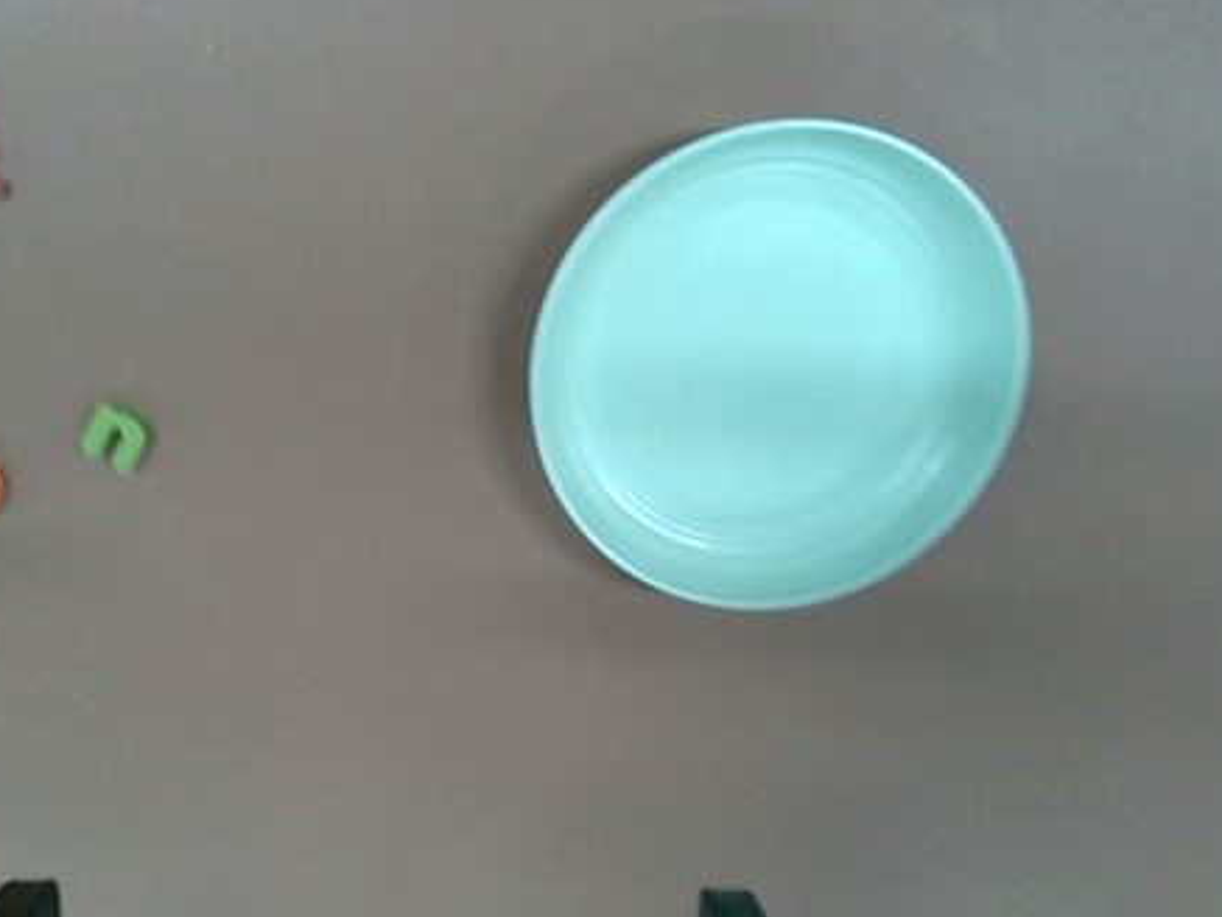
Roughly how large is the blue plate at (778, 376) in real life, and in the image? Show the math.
Actual size ~ 19.8 cm
Opposite edges: (532, 364), (1027, 364)
Apparent size = 1027 - 532 = 495 px
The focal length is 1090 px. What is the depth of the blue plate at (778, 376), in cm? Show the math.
Distance from the camera = focal length * actual size / apparent size = 1090 * 19.8 / 495 = 43.6 cm
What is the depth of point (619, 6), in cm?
40.8
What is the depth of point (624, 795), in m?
0.530
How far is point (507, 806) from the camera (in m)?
0.532
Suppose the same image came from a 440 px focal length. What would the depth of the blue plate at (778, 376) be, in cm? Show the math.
Distance from the camera = focal length * actual size / apparent size = 440 * 19.8 / 495 = 17.6 cm
